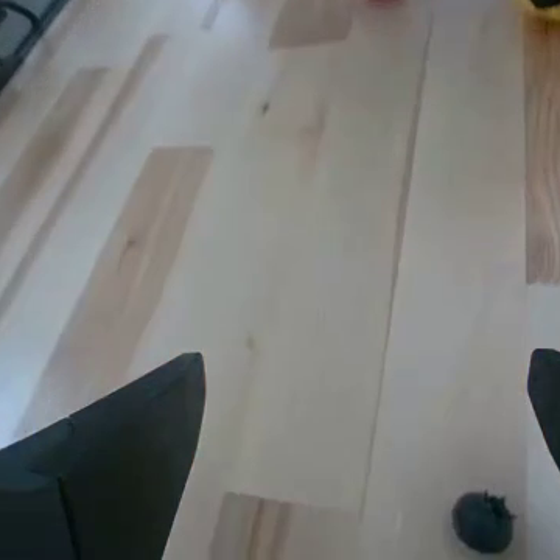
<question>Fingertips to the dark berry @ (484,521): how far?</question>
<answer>Distance is 5.7 cm.</answer>
